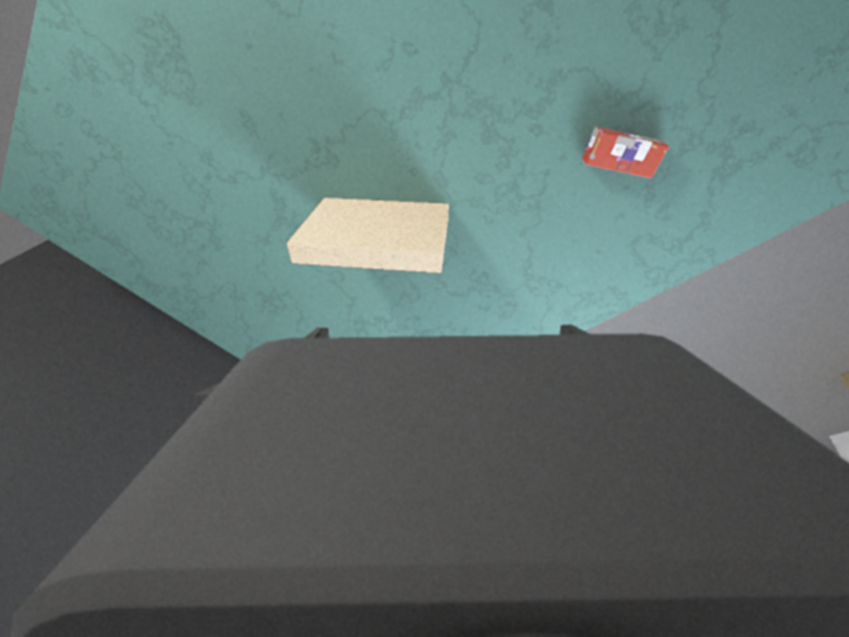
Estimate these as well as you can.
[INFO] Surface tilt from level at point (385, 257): 1 deg
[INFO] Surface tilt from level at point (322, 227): 90 deg
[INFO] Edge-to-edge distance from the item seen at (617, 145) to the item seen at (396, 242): 123 mm
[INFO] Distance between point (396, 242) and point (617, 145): 193 mm
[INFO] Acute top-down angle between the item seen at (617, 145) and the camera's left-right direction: 10 deg
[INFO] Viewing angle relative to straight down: 41 deg
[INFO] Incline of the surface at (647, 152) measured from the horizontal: 0 deg
